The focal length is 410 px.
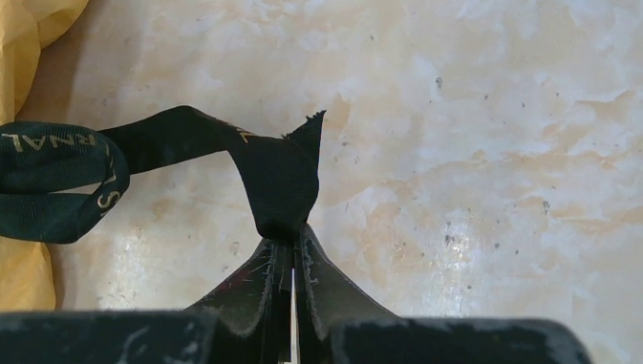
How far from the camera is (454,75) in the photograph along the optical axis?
0.731 feet

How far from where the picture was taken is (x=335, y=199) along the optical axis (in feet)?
0.733

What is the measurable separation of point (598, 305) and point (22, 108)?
33.8cm

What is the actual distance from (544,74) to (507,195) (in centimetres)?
6.7

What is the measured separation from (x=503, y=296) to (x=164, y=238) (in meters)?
0.183

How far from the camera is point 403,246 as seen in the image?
21.9 centimetres

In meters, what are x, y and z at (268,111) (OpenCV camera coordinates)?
(-0.030, -0.040, 0.229)

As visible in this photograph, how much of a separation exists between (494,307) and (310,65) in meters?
0.160

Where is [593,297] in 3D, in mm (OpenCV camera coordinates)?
(135, 57, 211)

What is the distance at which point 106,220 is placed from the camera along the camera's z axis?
232 mm

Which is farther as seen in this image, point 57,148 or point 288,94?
point 288,94

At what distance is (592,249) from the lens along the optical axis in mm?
212

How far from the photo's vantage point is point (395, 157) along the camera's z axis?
22.2cm

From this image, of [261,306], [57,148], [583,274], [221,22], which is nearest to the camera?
[261,306]

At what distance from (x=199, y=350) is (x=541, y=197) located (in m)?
0.220

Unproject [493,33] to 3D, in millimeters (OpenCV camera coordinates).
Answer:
(92, -79, 223)

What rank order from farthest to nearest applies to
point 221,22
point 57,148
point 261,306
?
point 221,22, point 57,148, point 261,306

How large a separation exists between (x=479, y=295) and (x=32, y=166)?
220 mm

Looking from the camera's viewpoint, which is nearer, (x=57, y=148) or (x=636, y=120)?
(x=57, y=148)

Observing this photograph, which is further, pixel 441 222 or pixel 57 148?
pixel 441 222

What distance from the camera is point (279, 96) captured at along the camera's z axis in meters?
0.229

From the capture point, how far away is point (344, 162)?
0.224 m

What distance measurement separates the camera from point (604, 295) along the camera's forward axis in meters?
0.211
